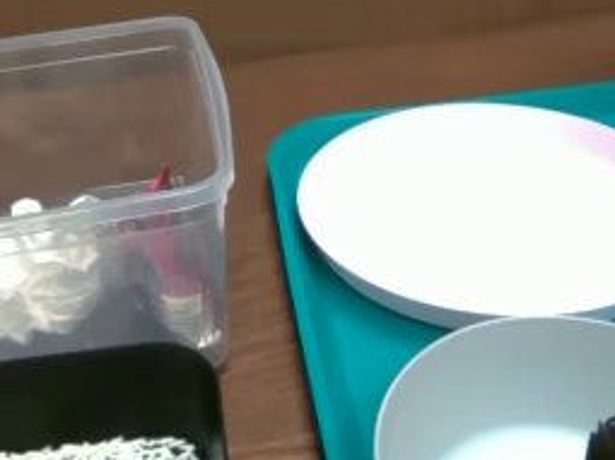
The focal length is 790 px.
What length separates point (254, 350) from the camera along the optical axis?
1.121 ft

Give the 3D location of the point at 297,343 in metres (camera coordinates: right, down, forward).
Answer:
(-0.005, 0.049, 0.346)

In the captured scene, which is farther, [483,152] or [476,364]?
[483,152]

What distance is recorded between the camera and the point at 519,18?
0.634 m

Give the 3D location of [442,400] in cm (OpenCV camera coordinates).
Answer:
(4.4, 5.7, 27.5)

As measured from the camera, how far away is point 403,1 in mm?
607

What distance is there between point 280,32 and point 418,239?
0.272m

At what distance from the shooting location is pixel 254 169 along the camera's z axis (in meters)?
0.466

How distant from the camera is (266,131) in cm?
50.6

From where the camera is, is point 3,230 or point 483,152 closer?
point 3,230

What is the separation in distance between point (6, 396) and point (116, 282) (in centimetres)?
5.9

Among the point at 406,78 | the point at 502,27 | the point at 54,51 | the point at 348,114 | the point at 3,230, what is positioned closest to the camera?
the point at 3,230

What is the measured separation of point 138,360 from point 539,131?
0.273 meters

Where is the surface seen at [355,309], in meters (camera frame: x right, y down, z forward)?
(0.020, 0.035, 0.358)

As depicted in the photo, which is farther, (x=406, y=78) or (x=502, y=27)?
(x=502, y=27)

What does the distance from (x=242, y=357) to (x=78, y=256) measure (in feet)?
0.318

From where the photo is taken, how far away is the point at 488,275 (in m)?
0.370

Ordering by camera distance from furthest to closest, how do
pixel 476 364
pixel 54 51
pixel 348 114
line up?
pixel 348 114 → pixel 54 51 → pixel 476 364

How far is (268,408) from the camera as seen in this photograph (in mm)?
316

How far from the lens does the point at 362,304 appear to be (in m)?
0.361

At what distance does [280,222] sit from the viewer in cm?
39.8

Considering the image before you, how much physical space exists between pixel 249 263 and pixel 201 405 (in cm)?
11.6
